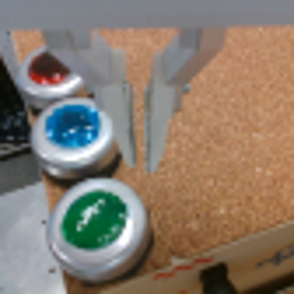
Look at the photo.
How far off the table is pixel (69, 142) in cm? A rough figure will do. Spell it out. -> Four centimetres.
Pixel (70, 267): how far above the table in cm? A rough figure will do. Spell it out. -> Three centimetres.
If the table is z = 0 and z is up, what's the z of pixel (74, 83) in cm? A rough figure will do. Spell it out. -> Four centimetres.
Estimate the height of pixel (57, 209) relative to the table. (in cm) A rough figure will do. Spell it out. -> Four centimetres.
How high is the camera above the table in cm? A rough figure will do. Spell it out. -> Twenty-six centimetres.
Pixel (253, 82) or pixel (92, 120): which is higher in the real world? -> Pixel (92, 120).
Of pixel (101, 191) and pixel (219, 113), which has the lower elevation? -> Pixel (219, 113).
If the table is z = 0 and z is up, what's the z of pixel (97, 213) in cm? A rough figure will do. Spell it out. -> Four centimetres.
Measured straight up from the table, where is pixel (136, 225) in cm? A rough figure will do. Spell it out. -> Three centimetres.
